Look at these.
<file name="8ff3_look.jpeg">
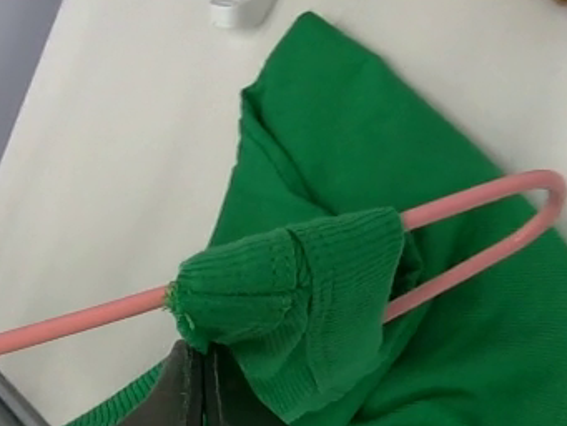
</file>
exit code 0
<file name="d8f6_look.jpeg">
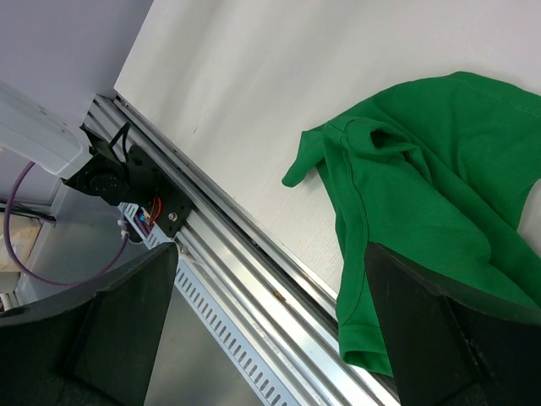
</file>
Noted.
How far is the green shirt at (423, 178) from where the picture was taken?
0.307 m

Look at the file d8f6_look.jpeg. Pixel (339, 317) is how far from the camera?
0.342 m

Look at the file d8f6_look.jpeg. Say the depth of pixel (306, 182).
0.405 m

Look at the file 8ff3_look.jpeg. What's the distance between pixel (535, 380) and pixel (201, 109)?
0.287 m

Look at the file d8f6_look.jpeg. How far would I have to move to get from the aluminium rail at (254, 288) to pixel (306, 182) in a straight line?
0.152 m

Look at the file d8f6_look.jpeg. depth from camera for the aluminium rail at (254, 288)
0.428 m

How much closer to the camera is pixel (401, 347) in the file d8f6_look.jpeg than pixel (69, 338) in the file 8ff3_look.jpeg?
0.378 m

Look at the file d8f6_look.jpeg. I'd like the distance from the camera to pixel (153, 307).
0.120 m

